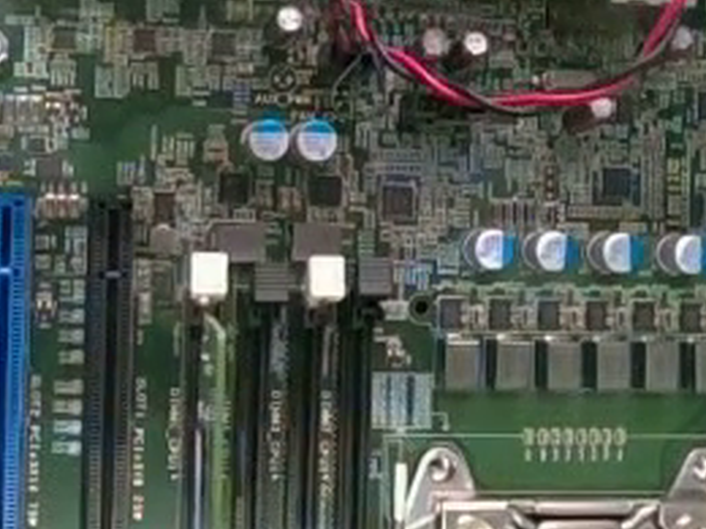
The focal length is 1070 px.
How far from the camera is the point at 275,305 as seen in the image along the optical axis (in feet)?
0.652

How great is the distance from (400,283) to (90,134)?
70 mm

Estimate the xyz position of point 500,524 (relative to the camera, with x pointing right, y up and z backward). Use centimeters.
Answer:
(2.9, -5.2, -22.4)

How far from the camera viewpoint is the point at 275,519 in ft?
0.711

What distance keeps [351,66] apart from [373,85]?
2.1cm

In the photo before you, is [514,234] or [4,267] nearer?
[4,267]

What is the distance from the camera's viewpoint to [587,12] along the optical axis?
0.211 metres

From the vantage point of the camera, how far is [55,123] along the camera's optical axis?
20.7 cm

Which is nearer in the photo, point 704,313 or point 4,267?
point 4,267

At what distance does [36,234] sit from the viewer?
20.6 centimetres

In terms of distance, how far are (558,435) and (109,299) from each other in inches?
3.79

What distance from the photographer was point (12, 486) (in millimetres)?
201

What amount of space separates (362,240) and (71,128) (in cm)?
6.3

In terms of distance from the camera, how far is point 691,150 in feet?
0.771

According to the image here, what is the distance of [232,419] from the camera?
215mm

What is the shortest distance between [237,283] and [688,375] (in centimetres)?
9.5

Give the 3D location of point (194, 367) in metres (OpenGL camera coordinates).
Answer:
(-0.032, -0.020, -0.213)

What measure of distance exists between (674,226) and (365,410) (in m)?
0.076

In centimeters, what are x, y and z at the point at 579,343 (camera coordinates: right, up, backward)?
(4.5, -1.6, -22.4)

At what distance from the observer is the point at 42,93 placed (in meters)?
0.206
